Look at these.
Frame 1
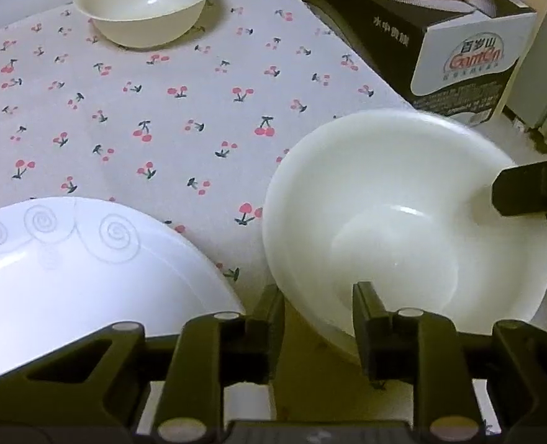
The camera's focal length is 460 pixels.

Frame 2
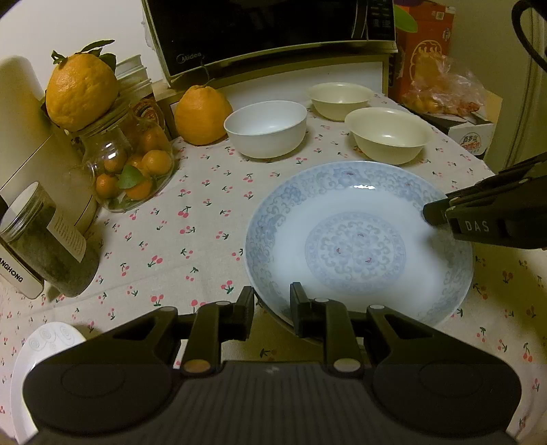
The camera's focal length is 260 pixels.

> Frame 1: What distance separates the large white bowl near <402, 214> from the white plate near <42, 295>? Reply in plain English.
The estimated distance from the white plate near <42, 295> to the large white bowl near <402, 214> is 0.17 meters.
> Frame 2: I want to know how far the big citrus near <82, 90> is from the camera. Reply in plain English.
The big citrus near <82, 90> lies at roughly 0.18 meters from the camera.
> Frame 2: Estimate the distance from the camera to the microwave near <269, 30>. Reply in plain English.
Judging by eye, the microwave near <269, 30> is 0.31 meters from the camera.
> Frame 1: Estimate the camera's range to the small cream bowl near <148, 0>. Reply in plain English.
Relative to the camera, the small cream bowl near <148, 0> sits at a depth of 0.34 meters.
